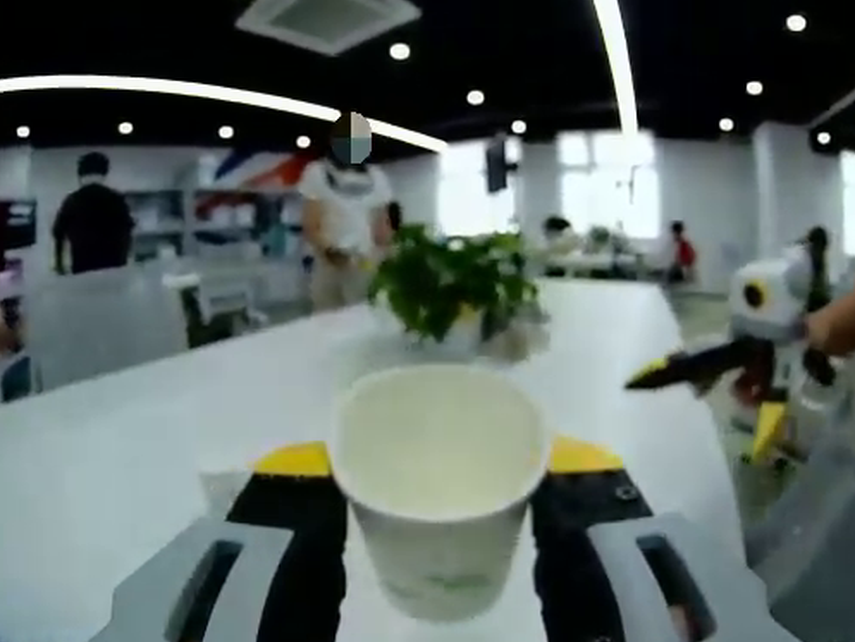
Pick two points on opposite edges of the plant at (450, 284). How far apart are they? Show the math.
Real size ~ 36.3 cm
Edge pixels: (374, 278), (535, 292)
Size in the image = sqrt((535 - 374)**2 + (292 - 278)**2) = 162 px
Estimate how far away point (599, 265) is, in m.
3.125
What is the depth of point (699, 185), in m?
4.160
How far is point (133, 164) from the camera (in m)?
3.547
